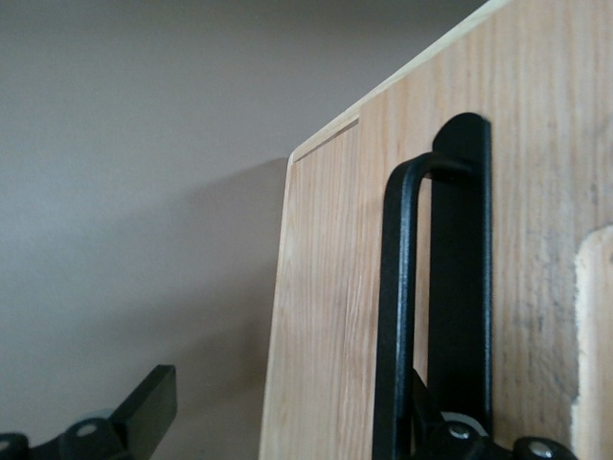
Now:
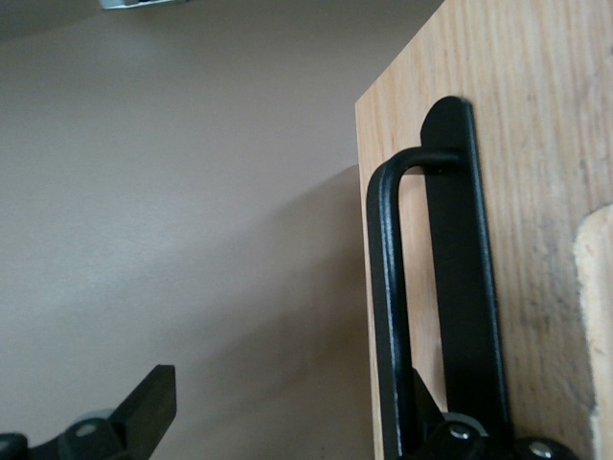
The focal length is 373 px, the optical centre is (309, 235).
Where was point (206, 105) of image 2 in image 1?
[126, 63]
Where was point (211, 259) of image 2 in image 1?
[104, 231]
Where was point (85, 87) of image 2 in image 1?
out of view
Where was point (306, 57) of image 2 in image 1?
[247, 37]
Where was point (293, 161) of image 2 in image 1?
[215, 142]
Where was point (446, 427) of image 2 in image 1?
on the gripper
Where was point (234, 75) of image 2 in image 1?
[163, 38]
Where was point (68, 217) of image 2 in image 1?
out of view
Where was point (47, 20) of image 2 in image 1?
out of view
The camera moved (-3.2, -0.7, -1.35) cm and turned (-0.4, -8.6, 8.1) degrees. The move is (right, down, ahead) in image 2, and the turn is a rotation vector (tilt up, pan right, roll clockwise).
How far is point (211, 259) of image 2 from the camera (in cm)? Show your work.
In image 1: (104, 231)
Lens distortion: small
Without the rotation = (104, 231) rotated by (0.4, 8.6, -8.1) degrees = (173, 252)
Disparity in x = 173 - 211 = -38 px
Pixels from centre = 173 - 309 = -136 px
Depth = (focal length × move right - pixels from centre × move ahead) / disparity = (373 × (-3.2) - (-136) × (-1.35)) / (-38) = (-1193.6 - 183.6) / (-38) = -1377.2 / (-38) = 36.2 cm
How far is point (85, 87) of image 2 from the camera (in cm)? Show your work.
In image 1: out of view, so can't triangulate
Depth ≈ 34.0 cm
